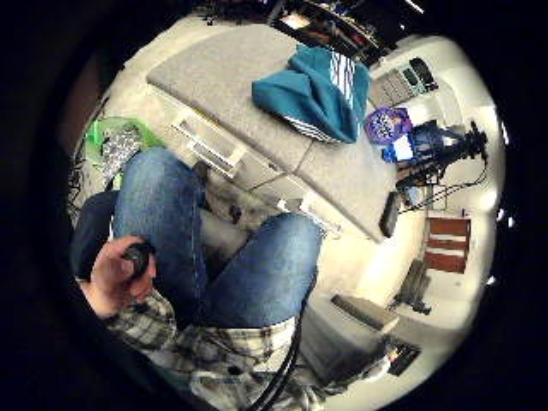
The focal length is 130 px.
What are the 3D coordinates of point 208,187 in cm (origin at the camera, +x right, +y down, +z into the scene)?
(-47.5, -7.3, 80.8)

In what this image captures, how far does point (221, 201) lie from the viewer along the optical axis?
0.827m

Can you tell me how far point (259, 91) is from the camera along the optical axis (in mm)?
183

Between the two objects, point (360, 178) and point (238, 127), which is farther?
point (360, 178)

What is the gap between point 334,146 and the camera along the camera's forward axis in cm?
28.9

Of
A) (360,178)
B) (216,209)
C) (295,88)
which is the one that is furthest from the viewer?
(216,209)

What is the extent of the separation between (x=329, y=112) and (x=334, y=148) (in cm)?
9.6

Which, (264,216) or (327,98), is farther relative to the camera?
(264,216)

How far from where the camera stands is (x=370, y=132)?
0.312 m

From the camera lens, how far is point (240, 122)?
0.688 ft

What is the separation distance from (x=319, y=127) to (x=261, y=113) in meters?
0.114

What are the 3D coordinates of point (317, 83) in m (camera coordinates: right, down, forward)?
(0.077, -0.224, 0.190)

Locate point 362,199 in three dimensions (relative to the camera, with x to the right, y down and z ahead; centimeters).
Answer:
(21.5, 0.3, 29.6)

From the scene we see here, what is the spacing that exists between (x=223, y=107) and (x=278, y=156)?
14.4 centimetres

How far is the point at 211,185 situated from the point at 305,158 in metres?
0.746

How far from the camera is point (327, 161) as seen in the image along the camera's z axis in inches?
11.00

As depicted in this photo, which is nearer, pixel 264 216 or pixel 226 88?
pixel 226 88

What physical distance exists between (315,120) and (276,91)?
8.7 centimetres

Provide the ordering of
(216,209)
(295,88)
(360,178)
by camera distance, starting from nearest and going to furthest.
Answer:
(295,88), (360,178), (216,209)

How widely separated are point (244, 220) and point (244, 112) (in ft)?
2.387

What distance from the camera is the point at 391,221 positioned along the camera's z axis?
0.314 meters

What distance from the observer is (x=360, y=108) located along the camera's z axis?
0.910 ft

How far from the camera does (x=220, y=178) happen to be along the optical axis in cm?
82.3
